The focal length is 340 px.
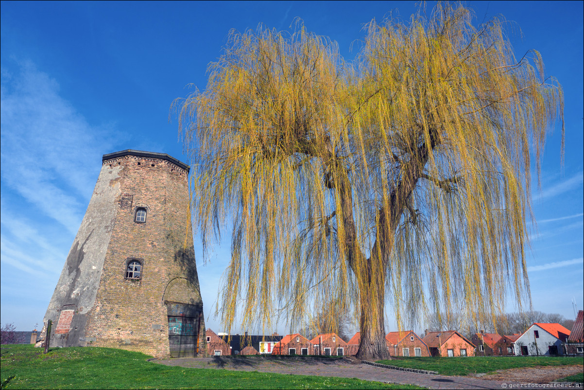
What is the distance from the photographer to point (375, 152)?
778 centimetres

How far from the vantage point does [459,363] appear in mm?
9039

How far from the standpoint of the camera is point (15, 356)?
1201 centimetres

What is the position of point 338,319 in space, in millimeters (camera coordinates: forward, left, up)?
(7324, -991, -2663)

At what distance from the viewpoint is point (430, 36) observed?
8289mm

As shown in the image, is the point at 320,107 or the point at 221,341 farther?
the point at 221,341

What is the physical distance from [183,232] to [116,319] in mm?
4911

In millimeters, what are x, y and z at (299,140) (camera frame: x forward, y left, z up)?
(8453, -174, 1336)

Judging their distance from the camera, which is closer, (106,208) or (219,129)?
(219,129)

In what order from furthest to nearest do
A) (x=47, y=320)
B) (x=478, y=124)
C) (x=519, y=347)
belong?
(x=519, y=347)
(x=47, y=320)
(x=478, y=124)

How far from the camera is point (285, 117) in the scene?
8.12 metres

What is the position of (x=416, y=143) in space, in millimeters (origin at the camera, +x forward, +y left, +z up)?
(7973, -2898, 1192)

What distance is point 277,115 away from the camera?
830 centimetres

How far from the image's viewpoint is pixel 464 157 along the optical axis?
702 cm

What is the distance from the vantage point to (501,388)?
5.45 meters

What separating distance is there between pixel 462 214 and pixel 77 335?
48.6 ft

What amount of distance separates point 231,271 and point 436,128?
18.3ft

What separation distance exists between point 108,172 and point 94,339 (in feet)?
26.1

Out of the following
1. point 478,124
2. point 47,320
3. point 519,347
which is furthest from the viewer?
point 519,347

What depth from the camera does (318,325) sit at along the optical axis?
712 centimetres

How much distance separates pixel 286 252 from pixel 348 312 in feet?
6.12

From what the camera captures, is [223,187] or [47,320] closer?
[223,187]

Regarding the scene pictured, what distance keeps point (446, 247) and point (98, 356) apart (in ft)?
38.9
